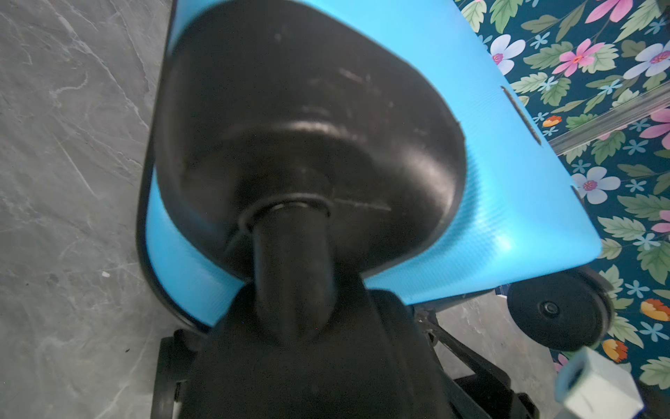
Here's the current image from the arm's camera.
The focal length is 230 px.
**Question:** Along the viewing direction, how far away is the luggage seen at <489, 182>, in m? Use a full sentence.
**Answer:** The depth of the luggage seen at <489, 182> is 0.07 m.

**Question:** What's the distance to the spot at pixel <49, 35> from the camera position, in m? Use a full sentence.
**Answer:** Seen from the camera, the spot at pixel <49, 35> lies at a depth of 0.24 m.

**Question:** I'd like the distance from the camera to the spot at pixel <45, 302>. Answer in m. Use a full sentence.
**Answer:** The camera is separated from the spot at pixel <45, 302> by 0.18 m.

**Question:** how far apart the luggage seen at <489, 182> and the spot at pixel <504, 278>
Answer in m. Use a full sentence.
**Answer:** The actual distance between the luggage seen at <489, 182> and the spot at pixel <504, 278> is close to 0.04 m.

